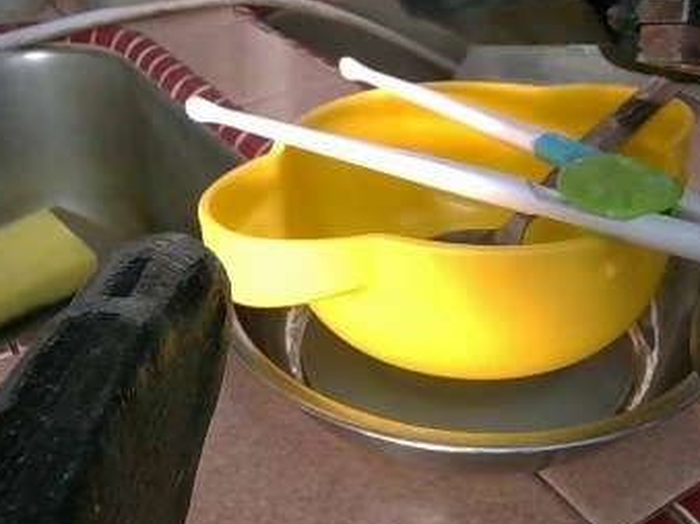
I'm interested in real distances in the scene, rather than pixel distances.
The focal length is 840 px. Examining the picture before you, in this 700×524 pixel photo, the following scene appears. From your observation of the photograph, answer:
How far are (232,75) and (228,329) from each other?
1.204ft

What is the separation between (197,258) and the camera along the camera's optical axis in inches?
3.86

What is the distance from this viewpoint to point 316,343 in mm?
223

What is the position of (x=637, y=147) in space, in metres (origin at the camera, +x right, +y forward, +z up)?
(0.083, 0.236, 0.033)

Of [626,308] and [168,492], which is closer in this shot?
[168,492]

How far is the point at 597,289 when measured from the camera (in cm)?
18.5

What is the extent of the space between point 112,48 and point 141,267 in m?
0.46

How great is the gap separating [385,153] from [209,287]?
11.8 cm

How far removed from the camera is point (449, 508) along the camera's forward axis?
0.20m

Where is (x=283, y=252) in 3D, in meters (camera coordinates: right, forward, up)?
(-0.015, 0.186, 0.002)

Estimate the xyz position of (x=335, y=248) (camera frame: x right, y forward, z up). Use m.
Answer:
(-0.003, 0.186, 0.003)

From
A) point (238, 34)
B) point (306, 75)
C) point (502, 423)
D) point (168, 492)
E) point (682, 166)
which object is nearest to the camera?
point (168, 492)

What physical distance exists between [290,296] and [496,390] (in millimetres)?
60

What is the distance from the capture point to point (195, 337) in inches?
3.56

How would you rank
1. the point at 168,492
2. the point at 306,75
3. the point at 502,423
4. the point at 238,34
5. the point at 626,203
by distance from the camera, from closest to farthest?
1. the point at 168,492
2. the point at 626,203
3. the point at 502,423
4. the point at 306,75
5. the point at 238,34

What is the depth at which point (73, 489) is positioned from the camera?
0.206 feet

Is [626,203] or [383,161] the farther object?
[383,161]

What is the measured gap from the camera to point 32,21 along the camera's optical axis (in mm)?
538

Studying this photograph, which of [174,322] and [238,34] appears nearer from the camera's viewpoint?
[174,322]

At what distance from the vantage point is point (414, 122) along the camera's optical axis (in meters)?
0.27

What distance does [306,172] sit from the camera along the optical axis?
239 mm

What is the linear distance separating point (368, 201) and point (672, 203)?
0.10 m

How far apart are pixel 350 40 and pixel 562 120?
1.278 ft
